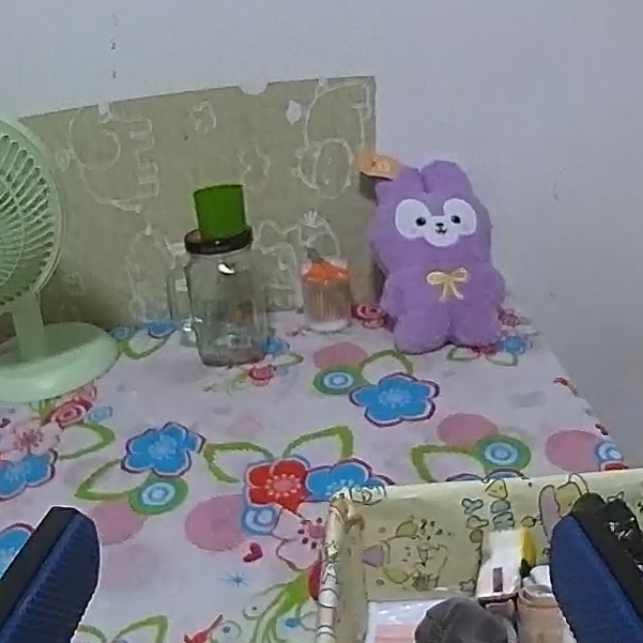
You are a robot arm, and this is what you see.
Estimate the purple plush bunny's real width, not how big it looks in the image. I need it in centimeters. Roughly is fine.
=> Something like 12 centimetres.
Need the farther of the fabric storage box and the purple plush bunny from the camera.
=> The farther one is the purple plush bunny.
